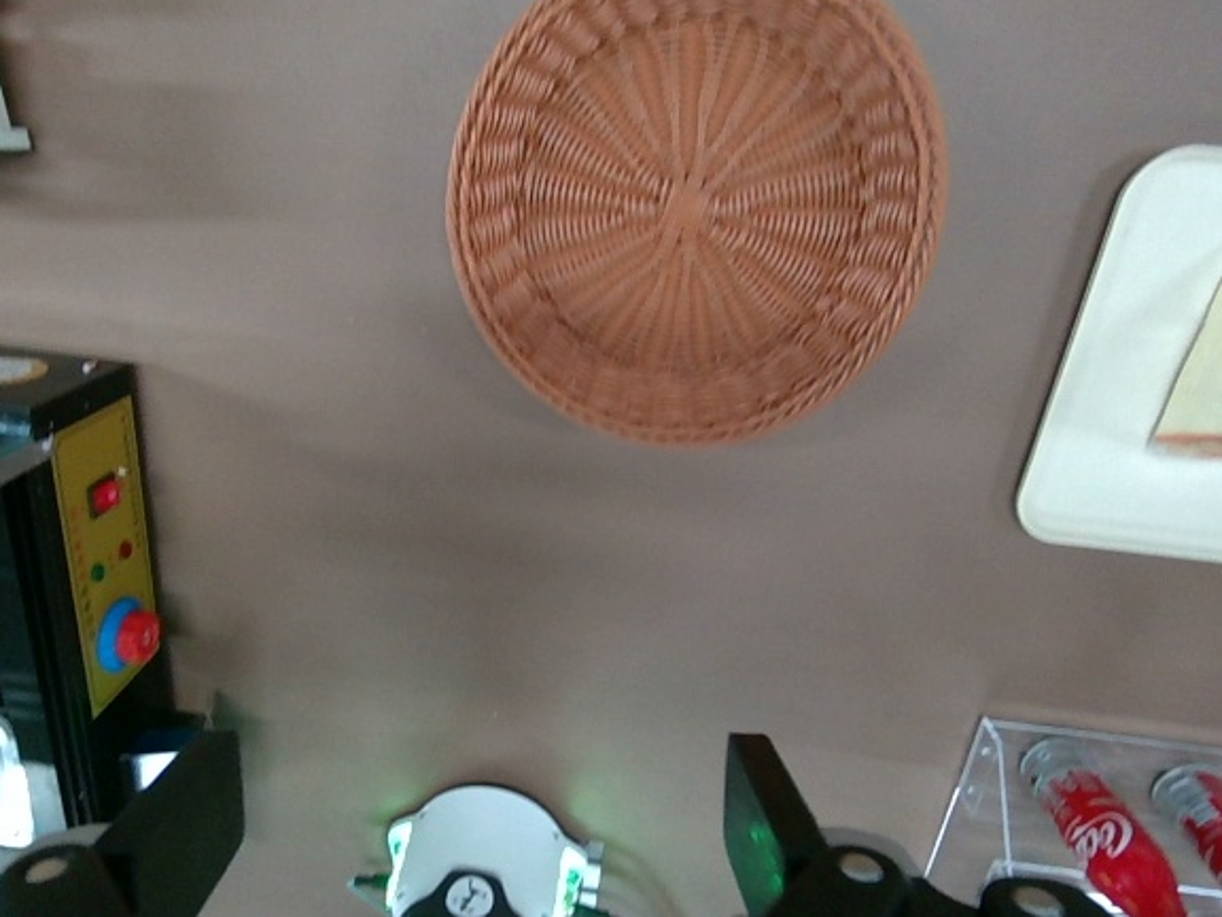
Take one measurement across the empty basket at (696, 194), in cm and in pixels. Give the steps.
Actual span: about 29.2 cm
Edge pixels: (446, 202), (945, 202)
Span in the image = 945 - 446 = 499 px
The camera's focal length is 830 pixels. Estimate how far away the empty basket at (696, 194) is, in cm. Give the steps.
Depth = focal length * actual span / span in the image = 830 * 29.2 / 499 = 48.6 cm
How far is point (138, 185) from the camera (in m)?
0.58
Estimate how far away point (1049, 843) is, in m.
0.70
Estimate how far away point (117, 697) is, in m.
0.67
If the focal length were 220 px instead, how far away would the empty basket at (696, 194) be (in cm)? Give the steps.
Depth = focal length * actual span / span in the image = 220 * 29.2 / 499 = 12.9 cm
